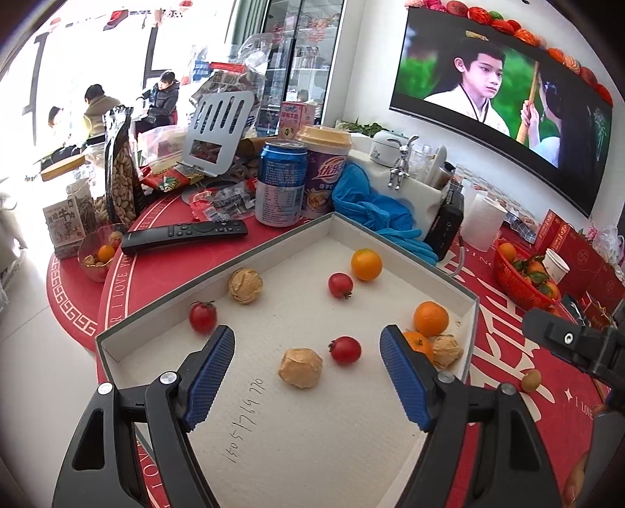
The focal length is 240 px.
Find the true width of the tomato.
A. 2.3cm
B. 4.9cm
Answer: A. 2.3cm
What's nearer the camera in this picture, the husked berry or the remote?
A. the remote
B. the husked berry
Answer: B. the husked berry
How far is the shallow grey tray from where the picture was taken?
A. 3.7cm
B. 6.9cm
C. 23.9cm
D. 12.8cm
Answer: D. 12.8cm
